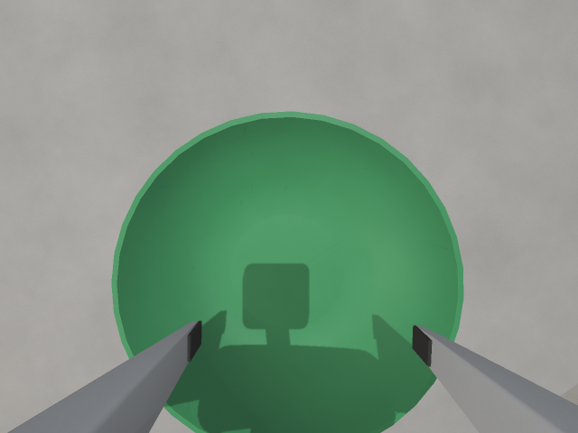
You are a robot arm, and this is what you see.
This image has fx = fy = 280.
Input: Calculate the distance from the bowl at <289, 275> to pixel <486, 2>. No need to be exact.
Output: 22 cm
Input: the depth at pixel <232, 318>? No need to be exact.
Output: 19 cm
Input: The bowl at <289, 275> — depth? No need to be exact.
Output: 19 cm
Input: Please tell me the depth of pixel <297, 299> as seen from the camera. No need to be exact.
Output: 19 cm
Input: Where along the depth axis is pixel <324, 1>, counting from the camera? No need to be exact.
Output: 19 cm
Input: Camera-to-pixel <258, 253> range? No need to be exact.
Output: 19 cm
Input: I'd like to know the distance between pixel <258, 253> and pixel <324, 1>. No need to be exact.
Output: 18 cm
